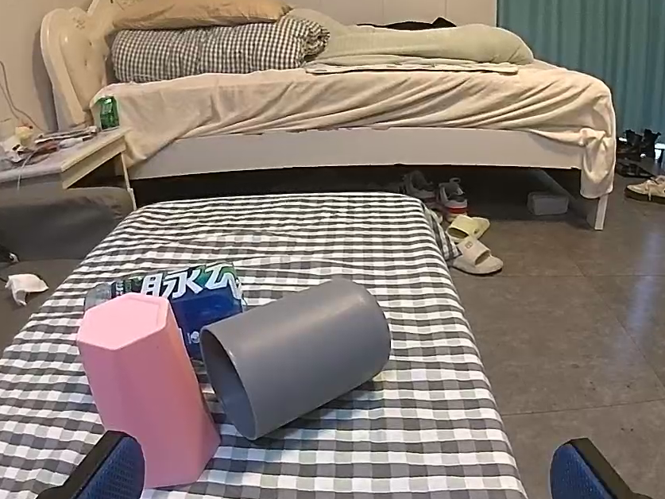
- the grey cup located at (280,359) major axis length: 117 millimetres
- the pink cup located at (144,384) camera range: 217 millimetres
- the grey cup located at (280,359) width estimate: 65 millimetres
- the grey cup located at (280,359) depth estimate: 257 millimetres
